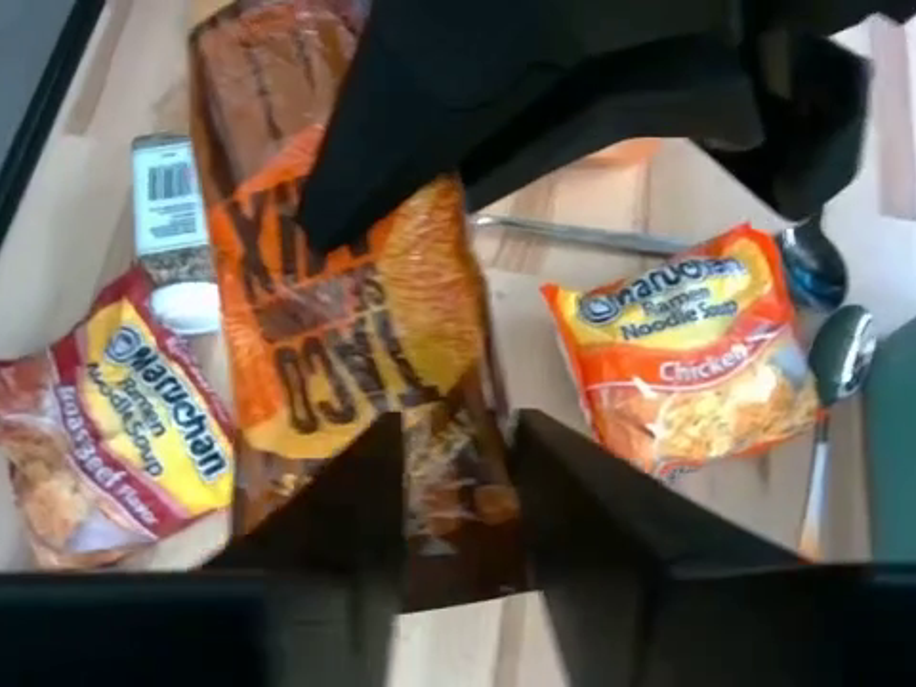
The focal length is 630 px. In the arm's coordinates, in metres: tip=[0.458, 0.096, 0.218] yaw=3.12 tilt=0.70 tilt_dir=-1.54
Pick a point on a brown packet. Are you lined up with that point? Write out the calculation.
Brown packet: at (353, 323)
Where the gripper would land, going straight down: (473, 444)
Error right in the image: about -0.020 m
Error up in the image: about 0.020 m
Image right, in the arm's axes = (cos(yaw), sin(yaw)) = (cos(3.12), sin(3.12)) = (-1.000, 0.022)
Image up, in the arm's axes = (-sin(yaw), cos(yaw)) = (-0.022, -1.000)
Move = error right * image right + error up * image up = -0.020 * (-1.000, 0.022) + 0.020 * (-0.022, -1.000) = (0.020, -0.020) m
Target = tip + move = (0.458, 0.096) + (0.020, -0.020) = (0.478, 0.076) m
Length of the move = sqrt(0.020^2 + (-0.020)^2) = 0.028 m
Lined up (within 0.02 m)? 0.028 >= 0.02, so no
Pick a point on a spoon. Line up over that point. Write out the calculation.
Spoon: at (842, 350)
Where the gripper would land, going straight down: (473, 444)
Error right in the image: about 0.207 m
Error up in the image: about 0.084 m
Image right, in the arm's axes = (cos(yaw), sin(yaw)) = (cos(3.12), sin(3.12)) = (-1.000, 0.022)
Image up, in the arm's axes = (-sin(yaw), cos(yaw)) = (-0.022, -1.000)
Move = error right * image right + error up * image up = 0.207 * (-1.000, 0.022) + 0.084 * (-0.022, -1.000) = (-0.209, -0.079) m
Target = tip + move = (0.458, 0.096) + (-0.209, -0.079) = (0.249, 0.017) m
Length of the move = sqrt((-0.209)^2 + (-0.079)^2) = 0.223 m
Already lined up (within 0.02 m)? 0.223 >= 0.02, so no
